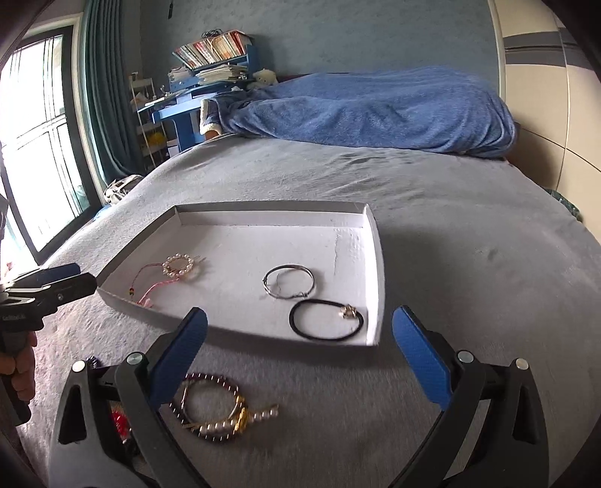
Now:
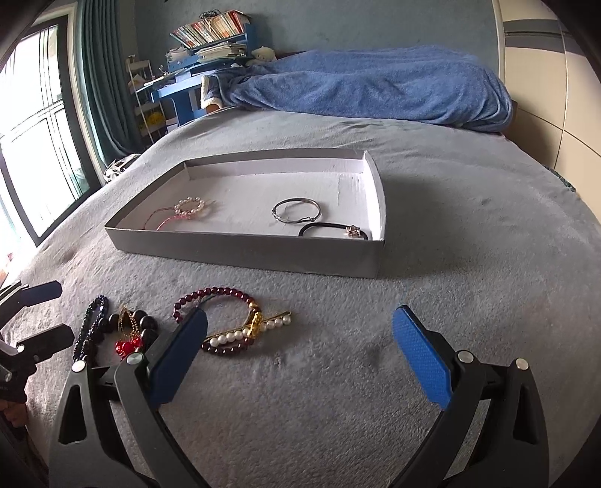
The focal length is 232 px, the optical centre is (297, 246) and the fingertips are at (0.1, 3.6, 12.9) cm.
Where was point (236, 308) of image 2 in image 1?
[224, 396]
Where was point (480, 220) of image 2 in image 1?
[488, 281]
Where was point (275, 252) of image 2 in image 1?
[262, 348]
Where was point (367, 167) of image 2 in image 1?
[368, 224]
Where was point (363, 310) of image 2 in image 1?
[352, 405]
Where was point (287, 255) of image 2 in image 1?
[276, 350]
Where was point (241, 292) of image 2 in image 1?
[228, 381]
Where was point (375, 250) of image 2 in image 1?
[369, 353]
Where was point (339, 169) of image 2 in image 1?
[337, 223]
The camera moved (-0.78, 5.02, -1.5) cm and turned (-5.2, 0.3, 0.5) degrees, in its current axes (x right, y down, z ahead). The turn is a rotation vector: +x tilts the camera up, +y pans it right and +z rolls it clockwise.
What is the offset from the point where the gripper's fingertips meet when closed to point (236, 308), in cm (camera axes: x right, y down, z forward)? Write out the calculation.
Match in image 1: (224, 396)
Lens distortion: too large to triangulate
Depth ≈ 15.8 cm
Right of the camera ≈ -4.4 cm
Down from the camera ≈ 4.5 cm
From the fingertips = (right, down, depth) − fingertips = (-4.4, 4.5, 15.8) − (0.1, 3.6, 12.9) = (-4.5, 0.9, 2.9) cm
Between the fingers? no
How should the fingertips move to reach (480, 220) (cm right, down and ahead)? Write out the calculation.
Match in image 1: (488, 281)
Lens distortion: too large to triangulate
Depth ≈ 21.0 cm
Right of the camera ≈ 21.8 cm
Down from the camera ≈ -3.0 cm
From the fingertips = (right, down, depth) − fingertips = (21.8, -3.0, 21.0) − (0.1, 3.6, 12.9) = (21.7, -6.6, 8.1) cm
Between the fingers? no
